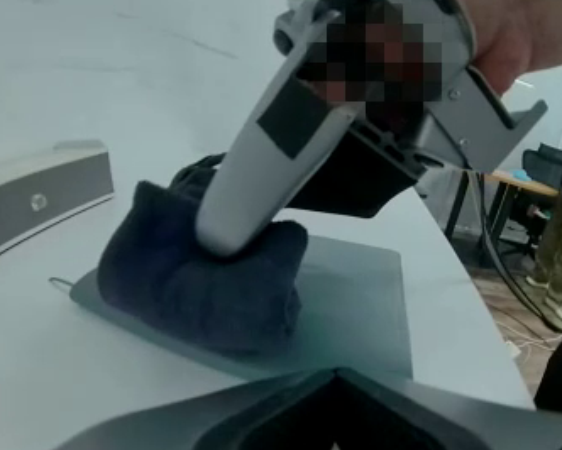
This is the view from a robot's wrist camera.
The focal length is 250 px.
**How far does the camera sit from the cloth at x=205, y=283, in inches?**
approx. 4.5 inches

